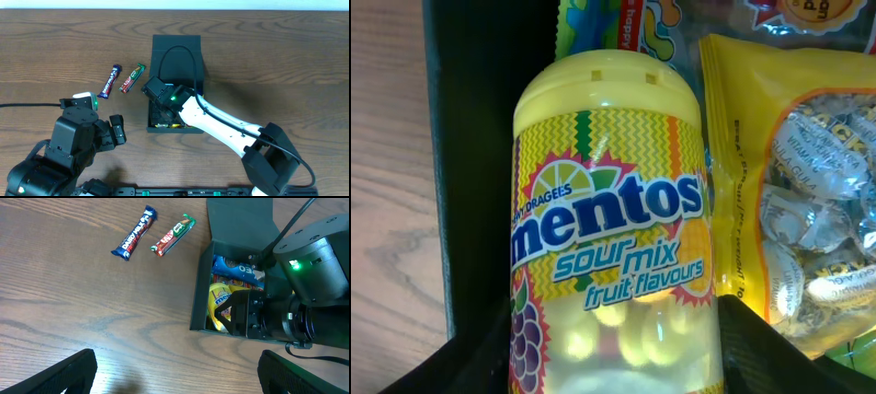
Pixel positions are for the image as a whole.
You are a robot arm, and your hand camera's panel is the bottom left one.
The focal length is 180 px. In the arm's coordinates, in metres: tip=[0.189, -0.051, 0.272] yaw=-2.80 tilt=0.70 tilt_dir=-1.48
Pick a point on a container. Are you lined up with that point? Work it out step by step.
Container: pixel (199, 296)
Where the gripper would land if lowered straight down: (146, 341)
Offset right in the image ≈ 0.105 m
Offset up in the image ≈ 0.095 m
Image right, in the arm's axes = (cos(yaw), sin(yaw)) = (cos(-2.80), sin(-2.80)) = (-0.942, -0.335)
Image up, in the arm's axes = (-sin(yaw), cos(yaw)) = (0.335, -0.942)
Move = offset right × image right + offset up × image up = 0.105 × (-0.942, -0.335) + 0.095 × (0.335, -0.942) = (-0.067, -0.125) m
New position = tip + move = (0.189, -0.051) + (-0.067, -0.125) = (0.122, -0.176) m
Distance to move = √((-0.067)² + (-0.125)²) = 0.142 m
Lined up (within 0.02 m)? 0.142 ≥ 0.02, so no
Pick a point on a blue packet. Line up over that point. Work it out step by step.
Blue packet: pixel (234, 267)
Where the gripper would land if lowered straight down: (146, 341)
Offset right in the image ≈ 0.183 m
Offset up in the image ≈ 0.161 m
Image right, in the arm's axes = (cos(yaw), sin(yaw)) = (cos(-2.80), sin(-2.80)) = (-0.942, -0.335)
Image up, in the arm's axes = (-sin(yaw), cos(yaw)) = (0.335, -0.942)
Move = offset right × image right + offset up × image up = 0.183 × (-0.942, -0.335) + 0.161 × (0.335, -0.942) = (-0.118, -0.213) m
New position = tip + move = (0.189, -0.051) + (-0.118, -0.213) = (0.071, -0.264) m
Distance to move = √((-0.118)² + (-0.213)²) = 0.244 m
Lined up to begin with (within 0.02 m)? 0.244 ≥ 0.02, so no
